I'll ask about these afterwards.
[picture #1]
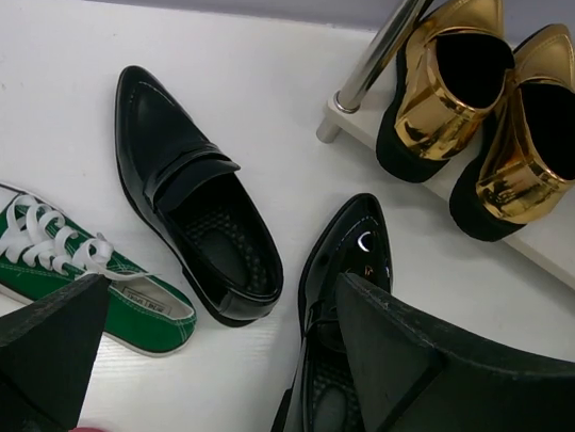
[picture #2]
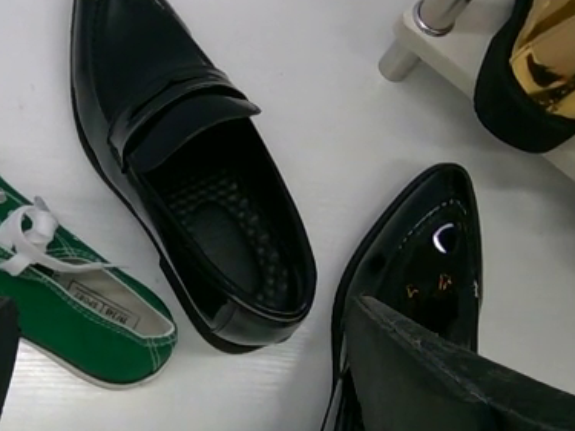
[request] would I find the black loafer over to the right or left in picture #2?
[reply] left
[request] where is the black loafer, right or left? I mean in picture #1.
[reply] left
